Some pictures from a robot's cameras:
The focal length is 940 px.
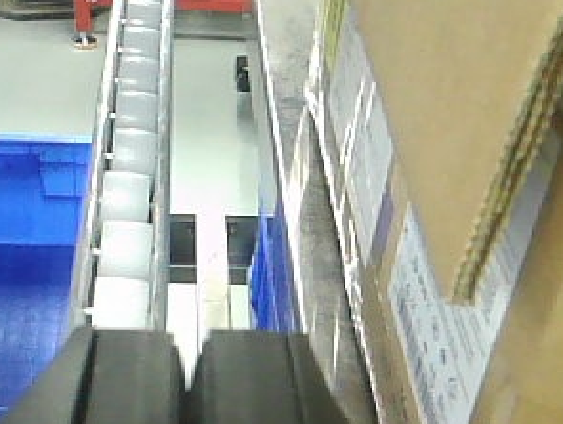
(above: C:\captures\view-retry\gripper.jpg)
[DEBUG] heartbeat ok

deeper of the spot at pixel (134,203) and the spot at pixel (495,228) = spot at pixel (134,203)
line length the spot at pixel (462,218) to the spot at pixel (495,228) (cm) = 0.7
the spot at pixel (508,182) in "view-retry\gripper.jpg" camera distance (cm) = 17.8
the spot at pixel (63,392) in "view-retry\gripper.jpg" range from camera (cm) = 9.5
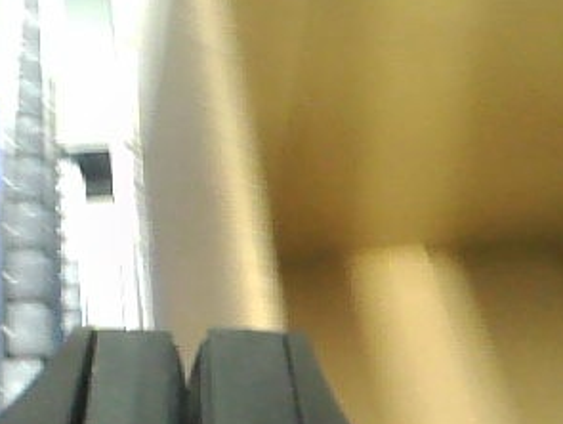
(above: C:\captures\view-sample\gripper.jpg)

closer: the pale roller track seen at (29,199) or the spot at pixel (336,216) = spot at pixel (336,216)
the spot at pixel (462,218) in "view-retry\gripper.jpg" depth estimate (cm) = 18.9
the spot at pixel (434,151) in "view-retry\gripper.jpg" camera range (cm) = 20.9
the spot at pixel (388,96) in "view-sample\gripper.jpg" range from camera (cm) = 40.6
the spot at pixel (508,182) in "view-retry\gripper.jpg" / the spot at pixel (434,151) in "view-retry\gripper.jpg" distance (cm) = 3.3
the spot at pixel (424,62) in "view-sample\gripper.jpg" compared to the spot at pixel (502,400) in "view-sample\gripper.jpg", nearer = spot at pixel (424,62) in "view-sample\gripper.jpg"
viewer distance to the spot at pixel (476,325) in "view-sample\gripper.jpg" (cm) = 48.6
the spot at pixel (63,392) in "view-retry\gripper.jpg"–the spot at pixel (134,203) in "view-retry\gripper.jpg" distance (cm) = 34.5
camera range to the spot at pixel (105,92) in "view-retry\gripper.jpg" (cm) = 51.9
